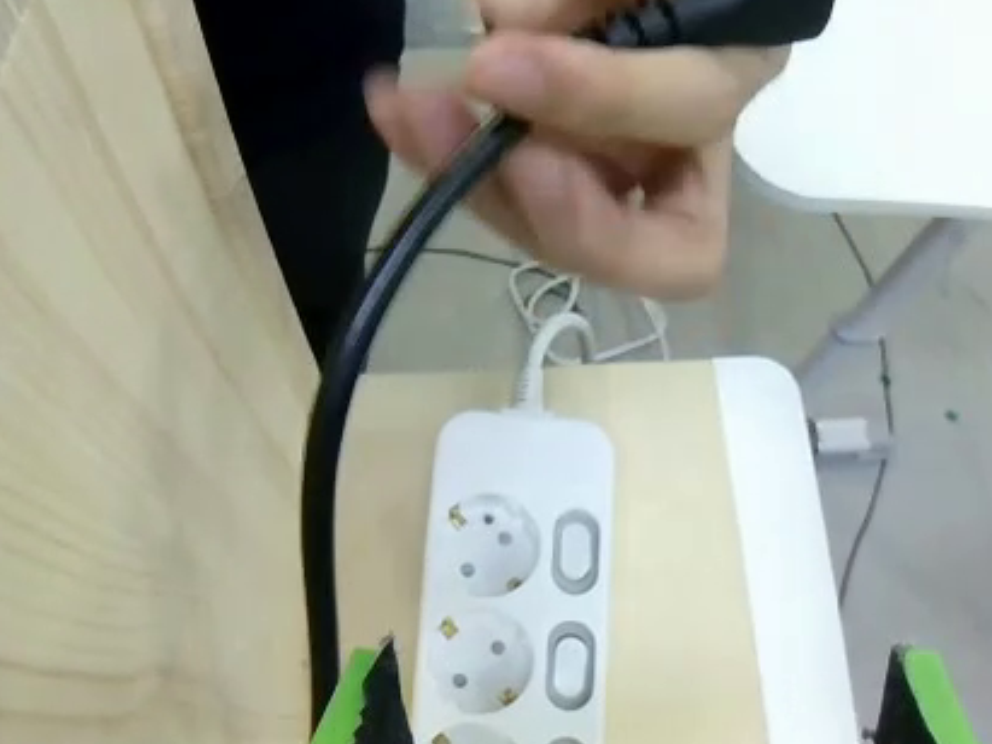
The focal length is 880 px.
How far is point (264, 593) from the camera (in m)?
0.251
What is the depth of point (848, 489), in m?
1.413
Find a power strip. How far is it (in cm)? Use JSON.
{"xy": [517, 554], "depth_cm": 31.1}
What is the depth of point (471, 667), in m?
0.295
